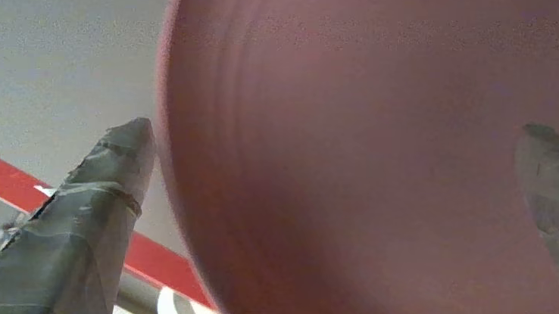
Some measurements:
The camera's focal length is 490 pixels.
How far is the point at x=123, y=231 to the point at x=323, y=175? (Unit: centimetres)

5.9

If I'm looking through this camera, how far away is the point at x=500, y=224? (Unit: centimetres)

14.6

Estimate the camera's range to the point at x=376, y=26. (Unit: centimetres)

14.7

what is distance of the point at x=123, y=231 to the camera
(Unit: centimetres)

10.7

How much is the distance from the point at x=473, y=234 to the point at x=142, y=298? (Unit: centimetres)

45.3

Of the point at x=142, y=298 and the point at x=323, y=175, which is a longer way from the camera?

point at x=142, y=298

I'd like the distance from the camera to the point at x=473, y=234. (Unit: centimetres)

14.4

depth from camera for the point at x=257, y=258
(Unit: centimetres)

13.0

